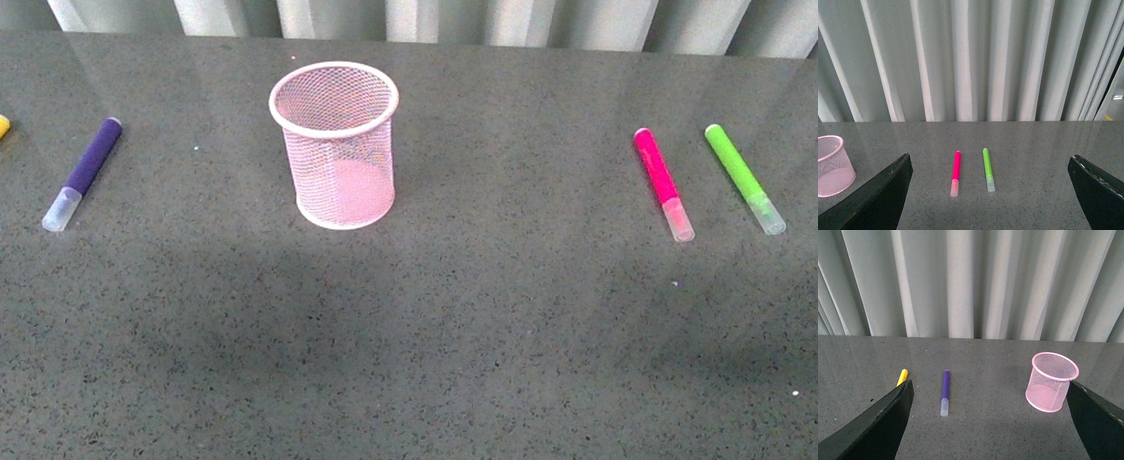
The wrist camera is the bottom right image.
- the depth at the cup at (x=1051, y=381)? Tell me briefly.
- Roughly 355 millimetres.
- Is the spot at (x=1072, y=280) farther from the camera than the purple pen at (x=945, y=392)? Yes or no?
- Yes.
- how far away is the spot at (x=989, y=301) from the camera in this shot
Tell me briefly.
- Approximately 601 millimetres.
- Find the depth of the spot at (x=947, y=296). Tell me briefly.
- 601 millimetres, roughly.
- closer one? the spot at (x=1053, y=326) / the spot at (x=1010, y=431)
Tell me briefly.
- The spot at (x=1010, y=431) is nearer.
